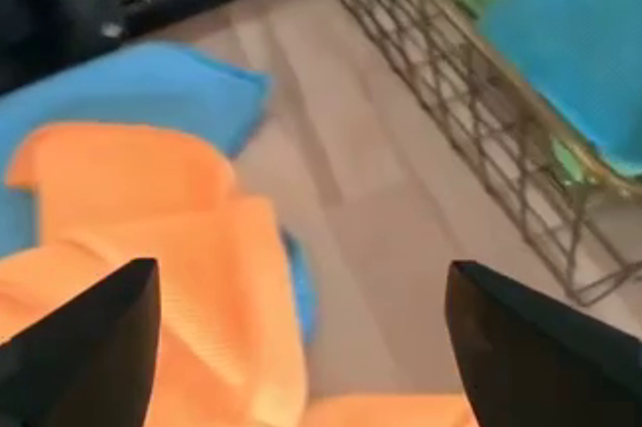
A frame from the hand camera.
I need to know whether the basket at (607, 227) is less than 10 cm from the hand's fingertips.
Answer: no
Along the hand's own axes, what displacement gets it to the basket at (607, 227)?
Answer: right by 14.1 cm, down by 5.6 cm and forward by 15.5 cm
